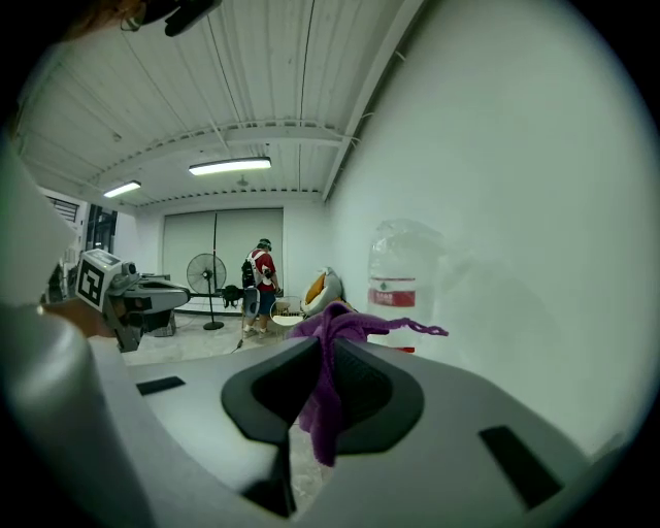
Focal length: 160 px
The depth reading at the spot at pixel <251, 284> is 2.22 metres.
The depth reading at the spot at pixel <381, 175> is 1.22 metres.
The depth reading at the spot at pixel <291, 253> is 3.55 metres.
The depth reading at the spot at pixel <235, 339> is 2.18 metres.
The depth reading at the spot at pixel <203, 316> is 3.02 metres.
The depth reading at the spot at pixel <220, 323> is 2.71 metres.
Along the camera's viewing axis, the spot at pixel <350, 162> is 2.01 metres out.
